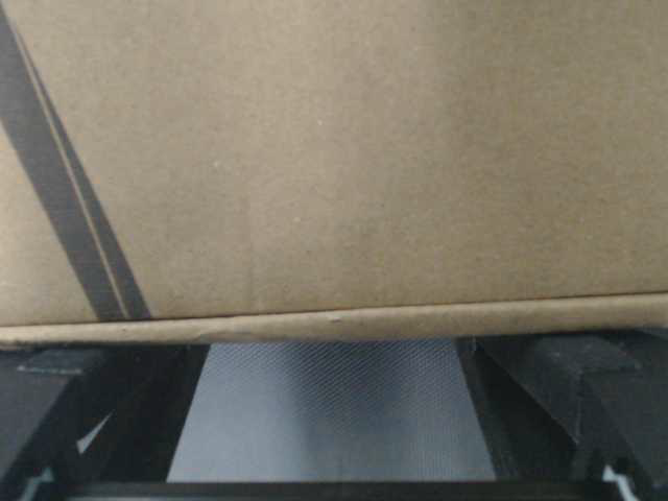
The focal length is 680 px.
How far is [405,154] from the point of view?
0.301 feet

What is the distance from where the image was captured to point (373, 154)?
0.092m

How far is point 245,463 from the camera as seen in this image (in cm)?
19.6

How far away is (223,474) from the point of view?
197 millimetres

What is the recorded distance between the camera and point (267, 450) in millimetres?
195
